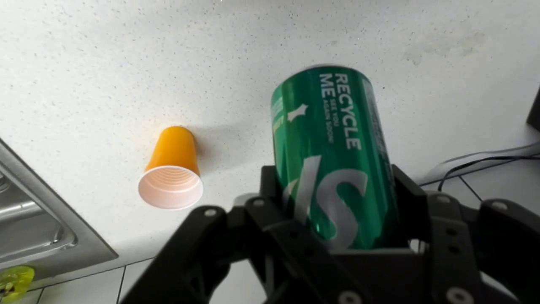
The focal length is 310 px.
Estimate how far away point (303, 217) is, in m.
0.125
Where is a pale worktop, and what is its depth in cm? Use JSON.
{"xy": [236, 84], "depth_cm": 48.4}
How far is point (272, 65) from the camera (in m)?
0.473
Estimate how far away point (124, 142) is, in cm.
51.7
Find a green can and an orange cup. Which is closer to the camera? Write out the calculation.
Green can: at (333, 126), depth ≈ 13.6 cm
Orange cup: at (174, 145), depth ≈ 46.2 cm
Comparison: 13.6 < 46.2
Answer: green can
